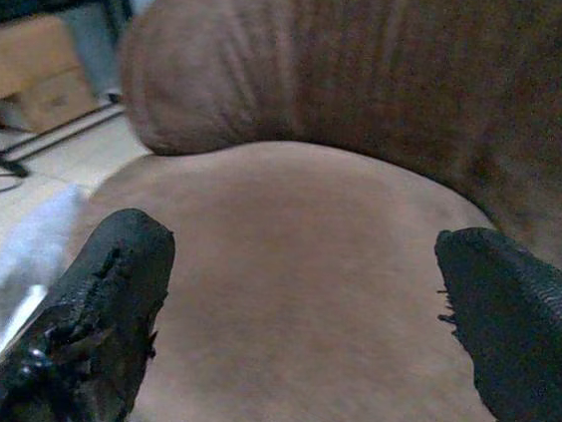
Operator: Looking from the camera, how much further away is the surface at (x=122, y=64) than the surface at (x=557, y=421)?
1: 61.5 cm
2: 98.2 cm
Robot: 1
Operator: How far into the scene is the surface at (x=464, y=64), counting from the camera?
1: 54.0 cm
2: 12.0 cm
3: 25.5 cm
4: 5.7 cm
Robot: 1
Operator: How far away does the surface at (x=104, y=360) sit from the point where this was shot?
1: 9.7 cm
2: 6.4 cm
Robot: 2
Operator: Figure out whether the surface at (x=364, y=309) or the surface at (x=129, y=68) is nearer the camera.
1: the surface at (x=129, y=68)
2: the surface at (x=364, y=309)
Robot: 2
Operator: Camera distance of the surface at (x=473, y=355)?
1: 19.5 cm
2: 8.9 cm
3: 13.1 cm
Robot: 2
